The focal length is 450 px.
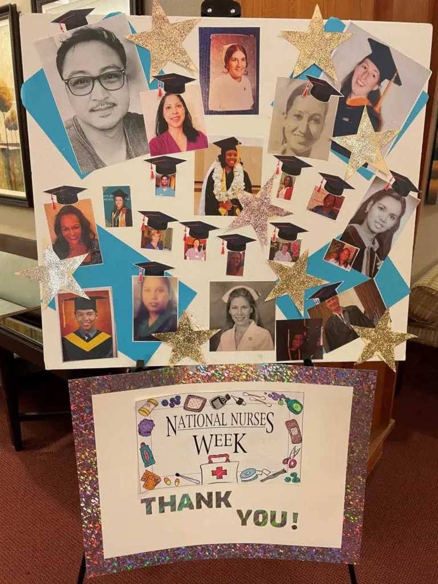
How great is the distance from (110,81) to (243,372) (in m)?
0.60

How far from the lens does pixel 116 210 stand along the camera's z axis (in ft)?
2.74

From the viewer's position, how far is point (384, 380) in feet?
5.91

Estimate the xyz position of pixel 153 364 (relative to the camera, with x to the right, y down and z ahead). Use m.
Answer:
(-0.13, 0.14, 0.90)

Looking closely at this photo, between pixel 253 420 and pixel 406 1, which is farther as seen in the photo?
pixel 406 1

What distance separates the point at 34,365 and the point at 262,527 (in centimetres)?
160

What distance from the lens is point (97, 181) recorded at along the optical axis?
82 cm

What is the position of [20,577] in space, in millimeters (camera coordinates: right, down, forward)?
(-621, 892, 1409)

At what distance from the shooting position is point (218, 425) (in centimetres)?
95

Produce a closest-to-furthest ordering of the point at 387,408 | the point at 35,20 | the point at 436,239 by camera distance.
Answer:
the point at 35,20, the point at 387,408, the point at 436,239

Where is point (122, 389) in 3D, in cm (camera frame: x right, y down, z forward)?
(-19, 19, 90)

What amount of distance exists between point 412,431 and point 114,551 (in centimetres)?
169

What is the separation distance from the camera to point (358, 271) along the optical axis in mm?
888

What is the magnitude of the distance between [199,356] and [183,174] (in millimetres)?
355

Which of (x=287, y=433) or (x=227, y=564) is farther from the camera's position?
(x=227, y=564)

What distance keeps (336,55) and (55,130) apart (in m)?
0.52

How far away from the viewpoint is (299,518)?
0.96 metres

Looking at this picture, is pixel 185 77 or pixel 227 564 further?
pixel 227 564

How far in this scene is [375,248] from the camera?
2.89 feet

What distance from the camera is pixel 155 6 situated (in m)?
0.76

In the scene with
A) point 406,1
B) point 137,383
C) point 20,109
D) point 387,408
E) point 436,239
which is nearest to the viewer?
point 137,383

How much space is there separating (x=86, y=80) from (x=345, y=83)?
457mm
